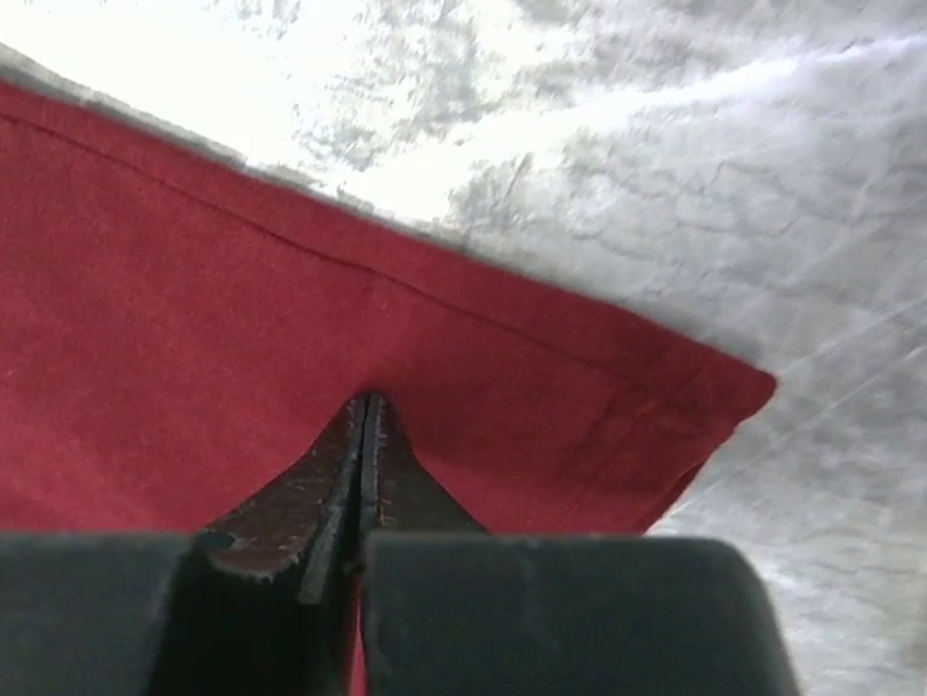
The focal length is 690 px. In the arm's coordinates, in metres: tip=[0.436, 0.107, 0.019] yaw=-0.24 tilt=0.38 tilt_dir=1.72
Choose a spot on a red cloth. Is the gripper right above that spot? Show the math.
Red cloth: pixel (91, 328)
Where the gripper would land: (368, 412)
Error right in the image ≈ -0.061 m
Error up in the image ≈ 0.016 m
Image right, in the arm's axes = (cos(yaw), sin(yaw)) = (cos(-0.24), sin(-0.24)) = (0.971, -0.238)
Image up, in the arm's axes = (-sin(yaw), cos(yaw)) = (0.238, 0.971)
Move = error right × image right + error up × image up = -0.061 × (0.971, -0.238) + 0.016 × (0.238, 0.971) = (-0.055, 0.030) m
New position = tip + move = (0.436, 0.107) + (-0.055, 0.030) = (0.381, 0.137) m
Distance to move = √((-0.055)² + 0.030²) = 0.063 m
Lined up (within 0.02 m)? 0.063 ≥ 0.02, so no
